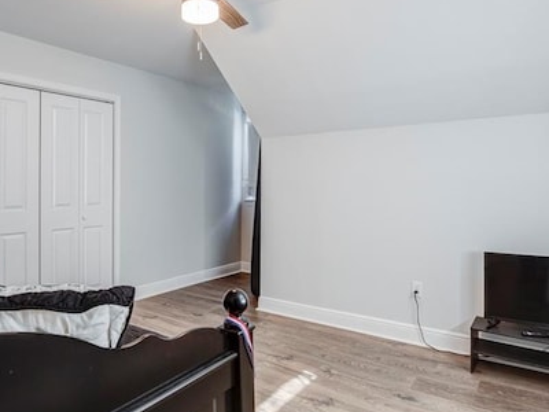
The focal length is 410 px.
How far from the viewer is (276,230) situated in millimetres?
4176

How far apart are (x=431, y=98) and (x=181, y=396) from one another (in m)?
2.93

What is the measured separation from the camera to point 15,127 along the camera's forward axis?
3063 mm

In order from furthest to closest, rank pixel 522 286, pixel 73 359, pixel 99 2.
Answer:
pixel 522 286 → pixel 99 2 → pixel 73 359

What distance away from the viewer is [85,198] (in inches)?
145

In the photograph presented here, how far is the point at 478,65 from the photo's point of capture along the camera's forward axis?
295cm

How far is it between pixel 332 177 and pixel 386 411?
6.49ft

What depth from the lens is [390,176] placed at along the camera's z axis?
11.9ft

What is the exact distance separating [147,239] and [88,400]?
3.69 metres

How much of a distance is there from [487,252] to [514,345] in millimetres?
634

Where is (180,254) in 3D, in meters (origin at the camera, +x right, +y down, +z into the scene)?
(-1.14, 0.58, 4.79)

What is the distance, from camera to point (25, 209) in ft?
10.4

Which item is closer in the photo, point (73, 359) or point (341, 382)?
point (73, 359)

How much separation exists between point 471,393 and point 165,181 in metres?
3.31

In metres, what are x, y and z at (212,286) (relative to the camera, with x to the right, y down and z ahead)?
(-0.78, 0.97, 4.95)

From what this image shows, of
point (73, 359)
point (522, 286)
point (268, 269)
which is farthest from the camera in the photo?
point (268, 269)

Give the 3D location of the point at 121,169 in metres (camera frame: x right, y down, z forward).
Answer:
(-1.59, -0.38, 3.98)

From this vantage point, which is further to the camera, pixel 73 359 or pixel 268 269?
pixel 268 269

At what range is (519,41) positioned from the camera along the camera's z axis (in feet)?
9.05

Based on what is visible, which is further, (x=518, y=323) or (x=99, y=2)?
(x=518, y=323)

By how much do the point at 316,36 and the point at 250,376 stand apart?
8.13 ft

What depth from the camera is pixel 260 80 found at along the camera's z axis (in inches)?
140

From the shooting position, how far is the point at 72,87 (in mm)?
3447
